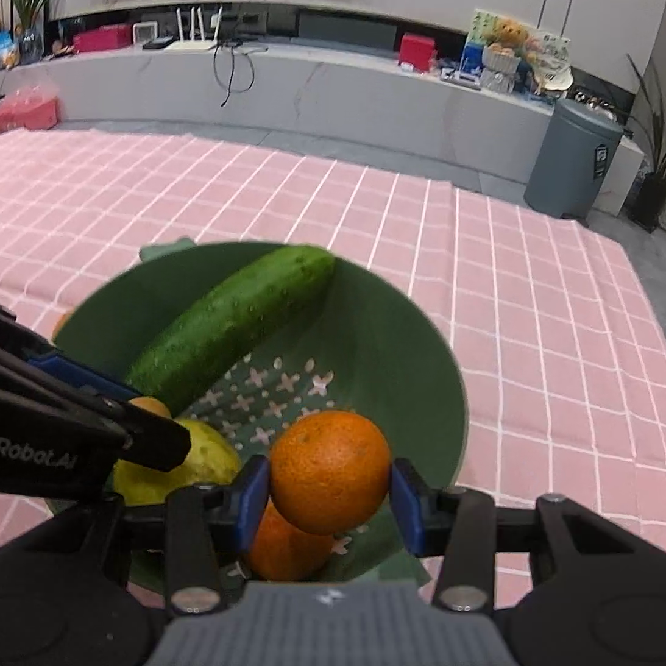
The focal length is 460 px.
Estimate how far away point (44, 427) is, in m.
0.075
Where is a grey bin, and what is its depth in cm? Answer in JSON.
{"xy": [579, 148], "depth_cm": 116.3}
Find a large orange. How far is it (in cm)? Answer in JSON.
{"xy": [331, 462], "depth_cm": 13.8}
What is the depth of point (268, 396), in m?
0.279
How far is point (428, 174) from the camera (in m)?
1.463
